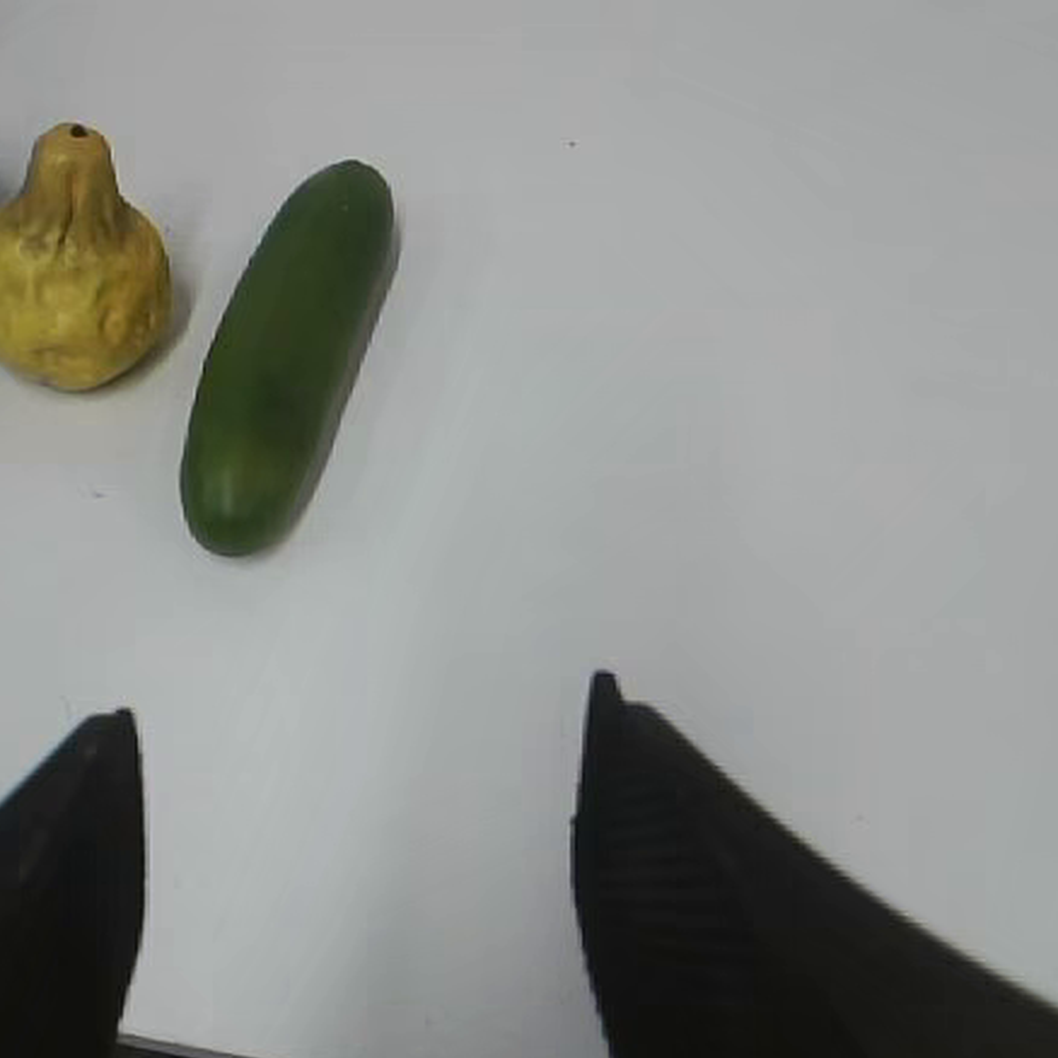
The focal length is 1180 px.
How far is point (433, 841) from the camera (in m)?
0.341
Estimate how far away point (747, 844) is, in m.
0.090
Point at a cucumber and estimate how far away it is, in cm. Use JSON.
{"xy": [295, 327], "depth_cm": 40.6}
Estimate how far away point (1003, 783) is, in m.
0.346
